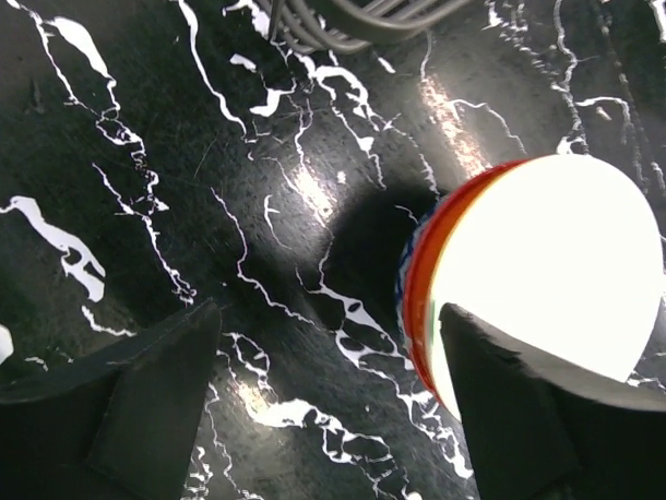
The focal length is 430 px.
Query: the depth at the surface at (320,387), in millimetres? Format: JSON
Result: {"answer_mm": 219}
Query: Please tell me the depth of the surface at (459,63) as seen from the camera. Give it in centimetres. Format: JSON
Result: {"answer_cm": 22.0}
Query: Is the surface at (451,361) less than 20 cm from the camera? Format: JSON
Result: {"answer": true}
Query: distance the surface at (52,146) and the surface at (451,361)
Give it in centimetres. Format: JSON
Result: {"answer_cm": 17.5}
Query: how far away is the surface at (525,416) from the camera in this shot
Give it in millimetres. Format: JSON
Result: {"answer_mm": 81}
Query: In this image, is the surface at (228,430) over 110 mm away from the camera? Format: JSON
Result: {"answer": true}
